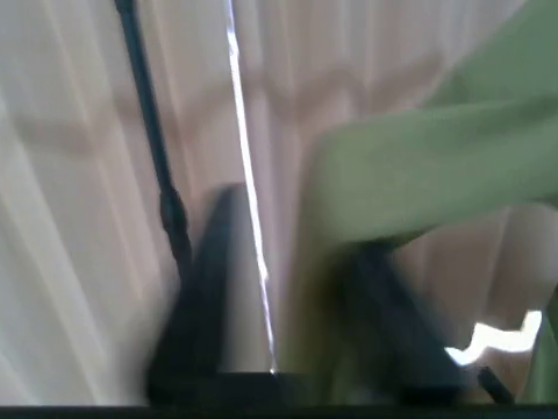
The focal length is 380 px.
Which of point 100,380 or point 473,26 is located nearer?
point 473,26

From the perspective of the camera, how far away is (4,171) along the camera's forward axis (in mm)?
651

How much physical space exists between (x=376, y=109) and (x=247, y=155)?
0.279 metres

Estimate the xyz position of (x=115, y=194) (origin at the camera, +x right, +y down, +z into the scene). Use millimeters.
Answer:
(-315, -29, 703)

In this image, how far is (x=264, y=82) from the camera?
64.2cm

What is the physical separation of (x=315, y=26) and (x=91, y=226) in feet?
1.872

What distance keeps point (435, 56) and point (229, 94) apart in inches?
15.90

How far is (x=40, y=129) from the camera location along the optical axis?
0.621m

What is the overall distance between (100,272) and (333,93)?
60.8 cm

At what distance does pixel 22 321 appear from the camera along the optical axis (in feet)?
2.744

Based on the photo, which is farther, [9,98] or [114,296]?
[114,296]

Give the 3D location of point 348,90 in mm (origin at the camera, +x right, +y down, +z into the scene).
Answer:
(127, -223, 710)

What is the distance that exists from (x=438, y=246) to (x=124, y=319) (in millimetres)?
794

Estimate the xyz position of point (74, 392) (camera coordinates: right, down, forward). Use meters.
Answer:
(-0.567, 0.510, 0.998)

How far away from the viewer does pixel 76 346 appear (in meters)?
0.913

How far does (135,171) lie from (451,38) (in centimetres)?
64.3

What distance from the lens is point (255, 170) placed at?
72.2cm

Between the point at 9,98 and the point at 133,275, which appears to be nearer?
the point at 9,98

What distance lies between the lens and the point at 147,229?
734 mm

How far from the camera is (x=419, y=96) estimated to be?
77.3cm

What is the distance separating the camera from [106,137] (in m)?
0.643
